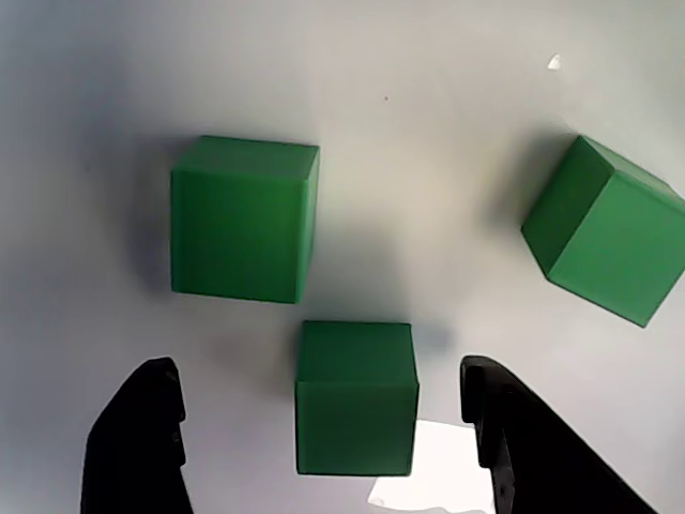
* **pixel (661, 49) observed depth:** 3.7 in
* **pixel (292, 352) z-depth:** 4.7 in
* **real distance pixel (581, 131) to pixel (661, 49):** 1.0 in
